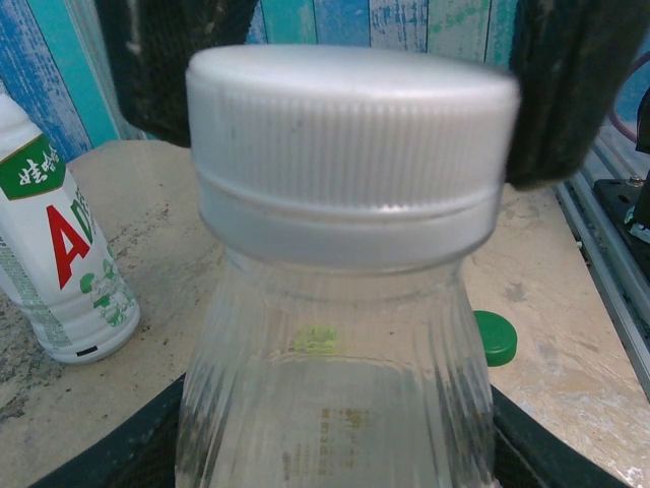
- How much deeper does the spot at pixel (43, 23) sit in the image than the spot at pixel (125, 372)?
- about 337mm
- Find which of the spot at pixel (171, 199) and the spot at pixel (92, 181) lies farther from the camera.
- the spot at pixel (92, 181)
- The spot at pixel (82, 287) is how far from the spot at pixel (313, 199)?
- about 262mm
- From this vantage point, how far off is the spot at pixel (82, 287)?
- about 253mm
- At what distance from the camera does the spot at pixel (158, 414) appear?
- about 74mm
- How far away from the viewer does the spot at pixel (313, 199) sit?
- about 44mm
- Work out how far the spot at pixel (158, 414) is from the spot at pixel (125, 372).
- about 231mm
